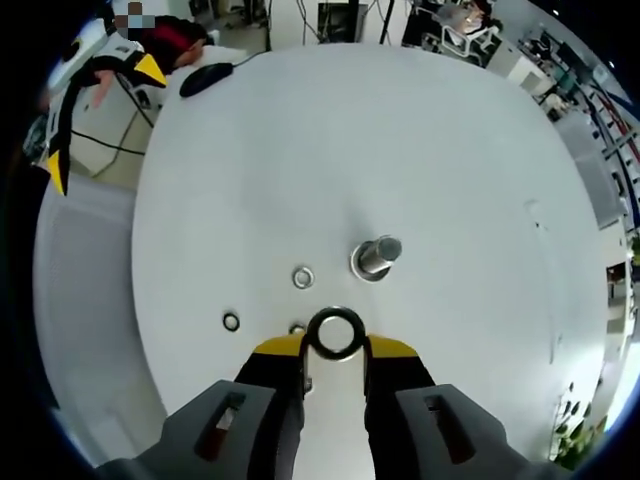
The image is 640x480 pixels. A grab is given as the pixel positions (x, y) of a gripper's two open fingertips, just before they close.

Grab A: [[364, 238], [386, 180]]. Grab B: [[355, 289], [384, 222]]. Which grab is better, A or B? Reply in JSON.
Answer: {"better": "B", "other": "finger_hits_object"}

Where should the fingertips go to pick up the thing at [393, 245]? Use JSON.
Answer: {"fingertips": [[352, 246], [396, 275]]}

